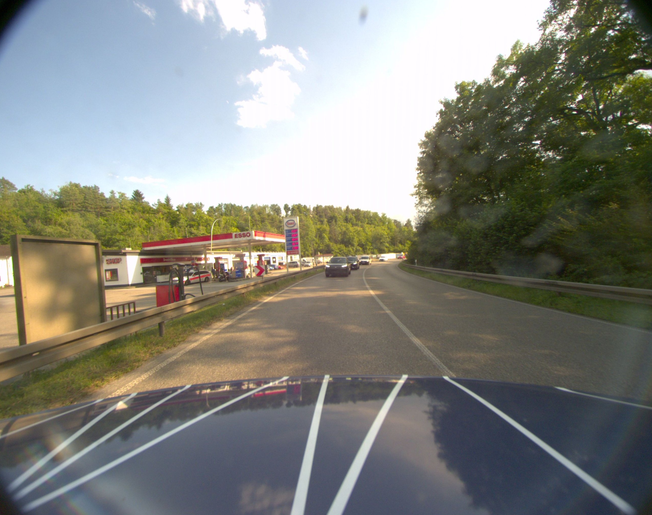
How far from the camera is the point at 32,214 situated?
69795 millimetres

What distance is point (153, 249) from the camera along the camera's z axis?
92.5ft

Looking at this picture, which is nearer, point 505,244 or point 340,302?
point 340,302

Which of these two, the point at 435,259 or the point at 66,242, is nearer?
the point at 435,259

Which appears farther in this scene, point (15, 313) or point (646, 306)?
point (646, 306)

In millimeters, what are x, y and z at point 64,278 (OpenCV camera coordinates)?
(-4583, 366, 4065)

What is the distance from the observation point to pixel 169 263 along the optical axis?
32.1 metres

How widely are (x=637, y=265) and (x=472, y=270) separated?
22.0 ft

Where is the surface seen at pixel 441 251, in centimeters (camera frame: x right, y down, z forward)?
(934, -49, 1859)

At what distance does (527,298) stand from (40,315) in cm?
1192

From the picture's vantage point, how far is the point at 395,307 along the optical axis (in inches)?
294

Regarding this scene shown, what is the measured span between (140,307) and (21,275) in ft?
36.8

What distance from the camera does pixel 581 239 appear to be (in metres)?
8.41

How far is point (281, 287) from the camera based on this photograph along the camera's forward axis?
12.8 meters

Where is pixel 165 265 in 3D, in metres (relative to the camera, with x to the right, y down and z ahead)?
(-21.74, 1.05, 31.43)

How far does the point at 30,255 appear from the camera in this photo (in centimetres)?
362

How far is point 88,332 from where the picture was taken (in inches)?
172

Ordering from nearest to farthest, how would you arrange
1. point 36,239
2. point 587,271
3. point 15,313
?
point 15,313, point 587,271, point 36,239

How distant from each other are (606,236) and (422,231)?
20131 mm

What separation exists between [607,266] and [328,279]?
13397 mm

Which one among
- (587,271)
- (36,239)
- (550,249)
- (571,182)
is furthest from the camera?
(36,239)

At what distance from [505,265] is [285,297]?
10601 mm

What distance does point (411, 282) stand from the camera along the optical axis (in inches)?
571
